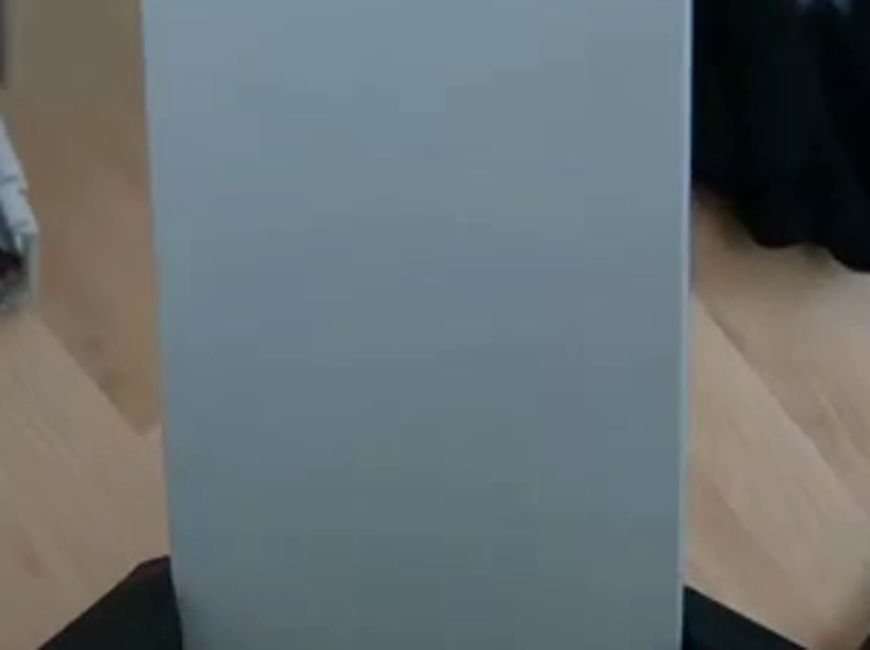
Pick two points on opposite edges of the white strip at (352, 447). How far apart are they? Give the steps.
Physical size ≈ 4.8 cm
Endpoints: (166, 447), (683, 447)
Size in pixels = 683 - 166 = 517 px
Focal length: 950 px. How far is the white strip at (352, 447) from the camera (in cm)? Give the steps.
Distance = focal length × physical size / size in pixels = 950 × 4.8 / 517 = 8.8 cm
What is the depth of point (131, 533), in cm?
24.3
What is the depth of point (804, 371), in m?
0.33
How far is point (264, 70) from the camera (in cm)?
8.6
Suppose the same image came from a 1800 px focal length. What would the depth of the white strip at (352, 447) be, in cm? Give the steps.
Distance = focal length × physical size / size in pixels = 1800 × 4.8 / 517 = 16.7 cm
